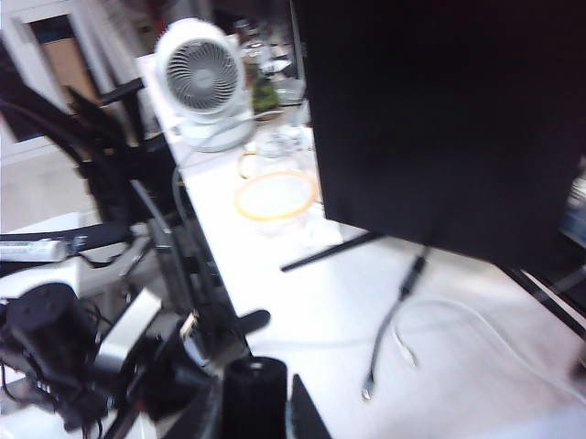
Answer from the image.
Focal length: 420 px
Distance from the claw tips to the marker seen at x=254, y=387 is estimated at 0.3 inches.
